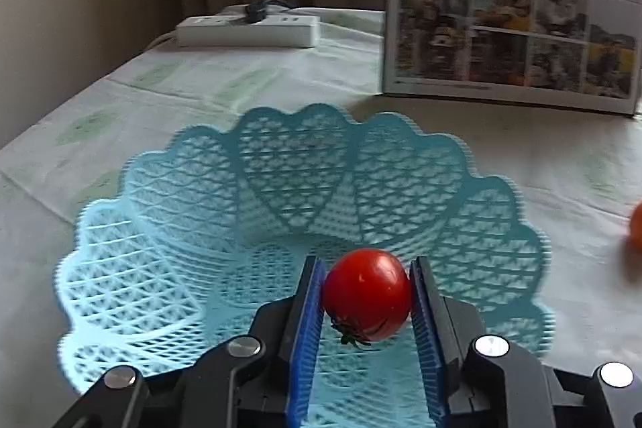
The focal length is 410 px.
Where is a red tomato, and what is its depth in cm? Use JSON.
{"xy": [366, 294], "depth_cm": 10.7}
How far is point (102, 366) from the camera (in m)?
0.126
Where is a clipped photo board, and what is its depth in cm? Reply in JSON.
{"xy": [516, 36], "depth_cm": 37.4}
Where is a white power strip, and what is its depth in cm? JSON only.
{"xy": [247, 32], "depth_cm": 48.0}
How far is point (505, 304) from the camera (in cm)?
16.5
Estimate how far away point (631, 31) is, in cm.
36.7
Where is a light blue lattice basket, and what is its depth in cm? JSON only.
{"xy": [208, 237], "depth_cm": 22.4}
